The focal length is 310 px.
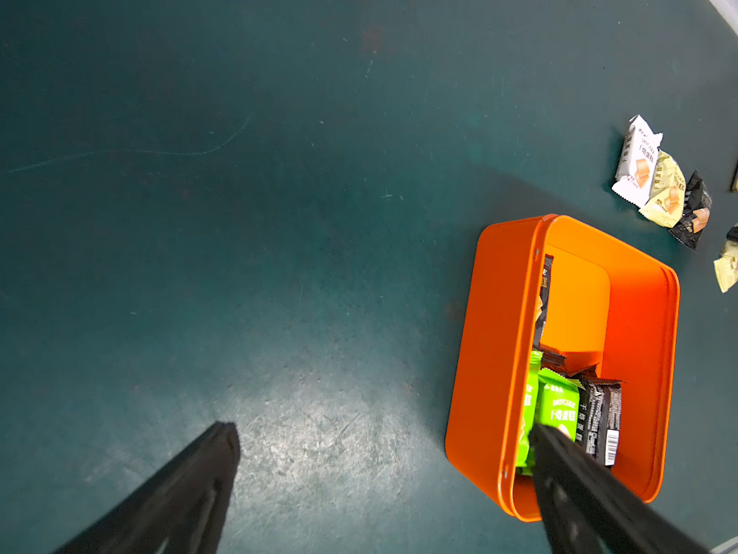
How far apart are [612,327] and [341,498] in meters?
0.28

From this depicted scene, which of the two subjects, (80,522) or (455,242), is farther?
(455,242)

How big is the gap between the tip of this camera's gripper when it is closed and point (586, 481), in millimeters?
53

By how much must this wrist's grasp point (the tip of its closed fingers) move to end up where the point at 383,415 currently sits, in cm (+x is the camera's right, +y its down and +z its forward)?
(0.5, 3.8, 11.2)

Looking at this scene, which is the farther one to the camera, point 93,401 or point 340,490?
point 340,490

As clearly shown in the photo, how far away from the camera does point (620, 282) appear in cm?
28.9

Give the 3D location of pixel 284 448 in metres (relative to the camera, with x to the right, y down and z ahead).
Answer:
(-0.048, 0.093, 0.184)

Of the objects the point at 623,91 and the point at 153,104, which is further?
the point at 623,91

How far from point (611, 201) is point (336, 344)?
0.32 meters

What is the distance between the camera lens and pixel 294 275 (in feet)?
0.61

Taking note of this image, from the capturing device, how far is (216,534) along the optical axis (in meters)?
0.09

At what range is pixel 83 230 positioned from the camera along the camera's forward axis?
14.9cm

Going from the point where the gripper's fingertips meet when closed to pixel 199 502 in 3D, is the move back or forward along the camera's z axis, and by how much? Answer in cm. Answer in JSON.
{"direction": "back", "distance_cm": 1.7}

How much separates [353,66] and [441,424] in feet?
0.78

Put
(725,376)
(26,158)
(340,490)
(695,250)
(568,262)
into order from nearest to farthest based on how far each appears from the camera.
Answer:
(26,158), (340,490), (568,262), (695,250), (725,376)

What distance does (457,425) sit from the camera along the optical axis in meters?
0.22

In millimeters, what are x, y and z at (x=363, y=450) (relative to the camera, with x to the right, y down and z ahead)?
(-3, 105, 203)

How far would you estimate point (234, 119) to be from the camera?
0.17 metres

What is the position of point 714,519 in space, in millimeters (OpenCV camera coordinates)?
(481, 316, 410)

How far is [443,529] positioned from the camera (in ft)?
0.75

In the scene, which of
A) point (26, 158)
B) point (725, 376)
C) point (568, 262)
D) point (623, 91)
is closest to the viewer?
point (26, 158)

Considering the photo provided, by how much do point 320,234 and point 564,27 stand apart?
0.30 meters

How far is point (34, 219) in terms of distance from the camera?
14.2 centimetres

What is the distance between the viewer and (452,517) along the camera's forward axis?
0.23 metres

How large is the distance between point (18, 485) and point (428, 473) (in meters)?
0.21

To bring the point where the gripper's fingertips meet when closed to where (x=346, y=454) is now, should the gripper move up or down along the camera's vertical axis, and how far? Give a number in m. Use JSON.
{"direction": "down", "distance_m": 0.056}

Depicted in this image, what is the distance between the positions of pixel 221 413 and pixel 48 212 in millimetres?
117
